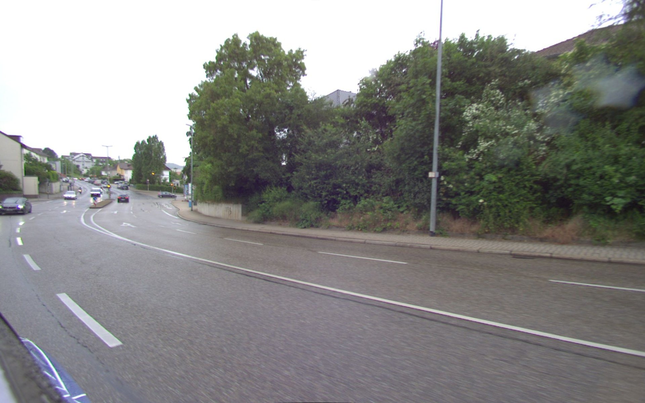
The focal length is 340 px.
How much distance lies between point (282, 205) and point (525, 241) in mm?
12601

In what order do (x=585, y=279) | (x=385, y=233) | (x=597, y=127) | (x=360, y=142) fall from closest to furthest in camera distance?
1. (x=585, y=279)
2. (x=597, y=127)
3. (x=385, y=233)
4. (x=360, y=142)

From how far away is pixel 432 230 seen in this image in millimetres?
12836

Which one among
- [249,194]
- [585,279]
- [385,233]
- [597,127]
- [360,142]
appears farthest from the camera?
[249,194]

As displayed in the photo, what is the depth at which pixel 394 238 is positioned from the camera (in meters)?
13.1

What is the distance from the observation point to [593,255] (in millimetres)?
8569

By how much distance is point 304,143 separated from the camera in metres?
18.4

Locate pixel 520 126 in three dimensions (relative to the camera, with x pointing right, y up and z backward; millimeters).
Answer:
(7520, 2654, -12410)

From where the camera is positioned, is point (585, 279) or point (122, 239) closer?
point (585, 279)

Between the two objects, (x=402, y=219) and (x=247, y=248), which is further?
(x=402, y=219)

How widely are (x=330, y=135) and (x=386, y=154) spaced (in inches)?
127

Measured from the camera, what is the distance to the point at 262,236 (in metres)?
16.4

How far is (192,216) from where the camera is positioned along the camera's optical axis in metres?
35.4

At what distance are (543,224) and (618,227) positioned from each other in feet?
5.96

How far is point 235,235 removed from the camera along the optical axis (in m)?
17.0

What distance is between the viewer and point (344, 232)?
51.6 feet

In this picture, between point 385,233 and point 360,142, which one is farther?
point 360,142

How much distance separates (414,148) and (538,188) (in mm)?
4667

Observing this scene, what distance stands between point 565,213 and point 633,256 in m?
3.07

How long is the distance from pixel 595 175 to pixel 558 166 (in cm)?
97

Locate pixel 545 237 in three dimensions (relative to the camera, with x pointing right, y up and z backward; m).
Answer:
(7.17, -1.14, -10.54)

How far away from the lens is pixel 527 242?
10.8 metres

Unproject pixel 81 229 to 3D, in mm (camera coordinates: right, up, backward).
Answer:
(-13963, -1696, -19830)
